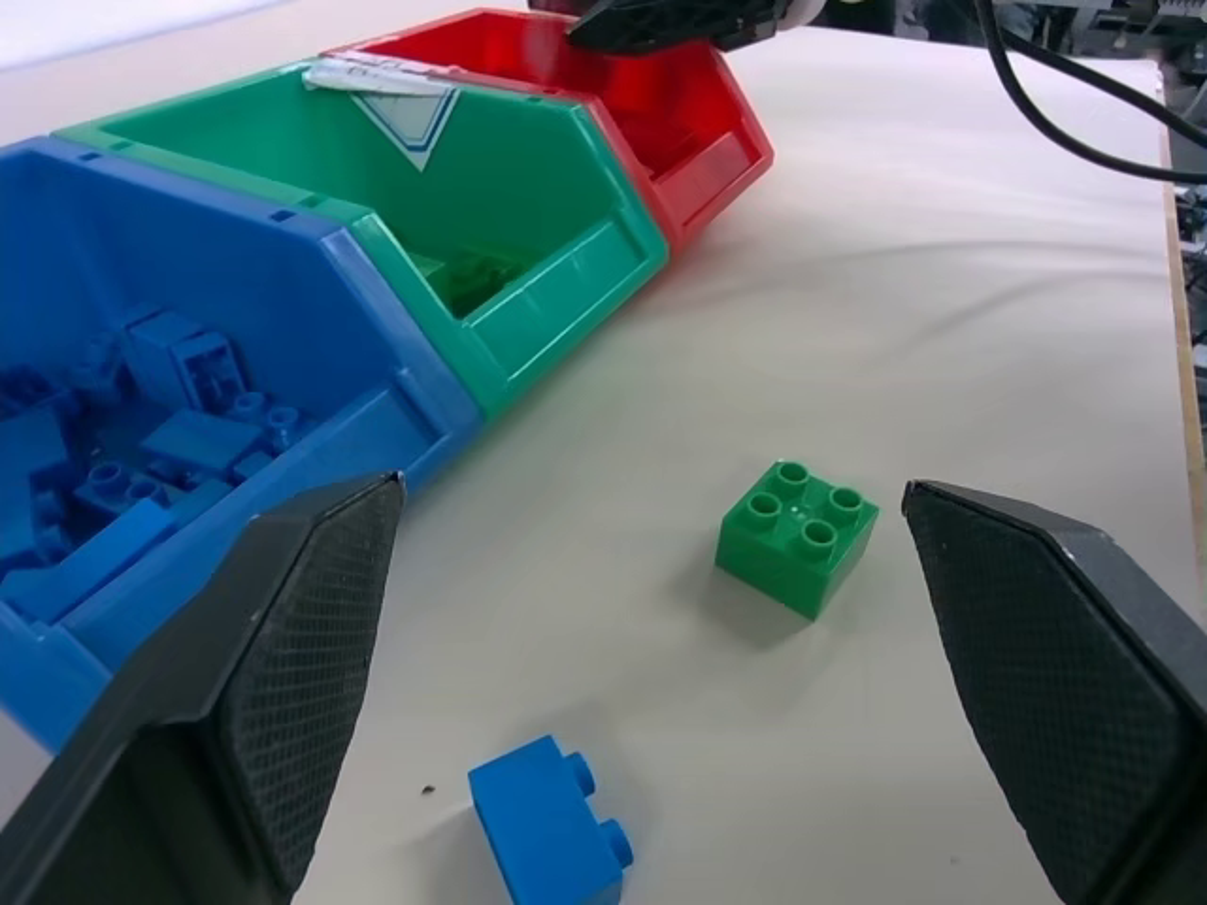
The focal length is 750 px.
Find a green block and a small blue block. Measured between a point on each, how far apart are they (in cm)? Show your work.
Green block: pixel (794, 536), depth ≈ 19.9 cm
Small blue block: pixel (559, 858), depth ≈ 14.0 cm
Difference across the image ≈ 8.1 cm
Depth difference = 19.9 − 14.0 = 5.9 cm
Straight-line distance = √(difference across the image² + depth difference²) = √(8.1² + 5.9²) = 10.0 cm
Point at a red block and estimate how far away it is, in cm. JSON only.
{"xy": [681, 127], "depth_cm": 38.2}
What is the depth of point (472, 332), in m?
0.218
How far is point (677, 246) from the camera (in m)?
0.296
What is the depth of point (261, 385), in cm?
24.5
